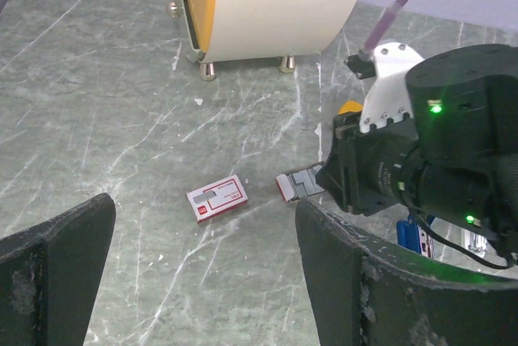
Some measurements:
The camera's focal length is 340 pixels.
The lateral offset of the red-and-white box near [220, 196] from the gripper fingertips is 7 mm right.
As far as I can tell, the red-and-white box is 419 mm from the camera.
